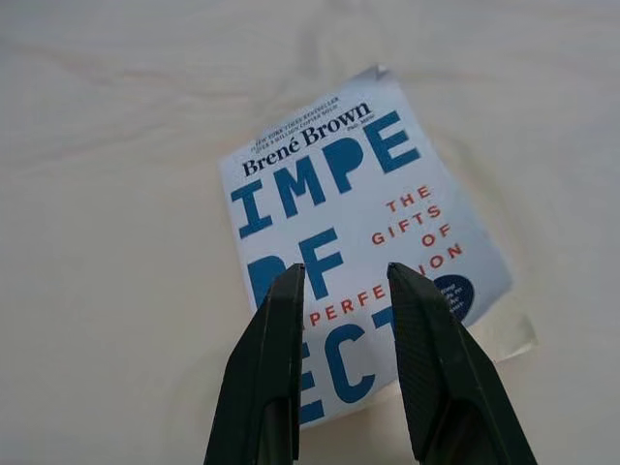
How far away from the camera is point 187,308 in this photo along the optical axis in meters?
0.251

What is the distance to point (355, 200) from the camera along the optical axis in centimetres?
24.2

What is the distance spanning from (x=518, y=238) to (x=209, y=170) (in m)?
0.219

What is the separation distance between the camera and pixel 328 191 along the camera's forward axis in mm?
251

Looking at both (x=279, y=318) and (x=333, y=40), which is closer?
(x=279, y=318)

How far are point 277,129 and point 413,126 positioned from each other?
97 mm

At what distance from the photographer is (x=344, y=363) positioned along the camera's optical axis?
20.2cm

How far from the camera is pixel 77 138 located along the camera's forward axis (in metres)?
0.344

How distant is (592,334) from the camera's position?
0.200 meters

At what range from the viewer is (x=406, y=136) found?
247 millimetres

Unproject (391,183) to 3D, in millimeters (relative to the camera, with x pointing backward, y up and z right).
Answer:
(-238, 28, 49)

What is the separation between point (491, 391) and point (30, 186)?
379 mm

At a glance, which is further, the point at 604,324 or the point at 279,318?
the point at 604,324

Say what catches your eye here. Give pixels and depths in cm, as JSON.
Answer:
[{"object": "book", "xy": [363, 242], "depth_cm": 22.8}]

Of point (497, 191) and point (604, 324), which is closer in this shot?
point (604, 324)

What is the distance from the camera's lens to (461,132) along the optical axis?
0.272 m

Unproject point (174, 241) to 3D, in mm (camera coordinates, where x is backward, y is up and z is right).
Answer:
(-276, -8, -97)

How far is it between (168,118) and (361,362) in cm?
26.1
